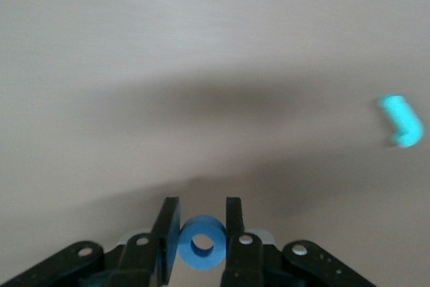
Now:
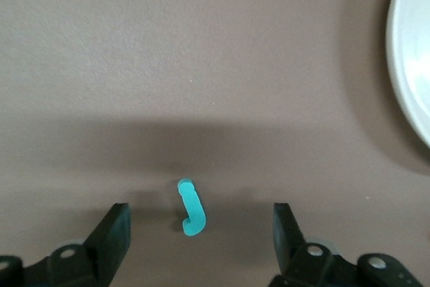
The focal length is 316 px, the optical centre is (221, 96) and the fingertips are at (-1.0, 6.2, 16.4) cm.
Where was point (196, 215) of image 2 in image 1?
[410, 126]
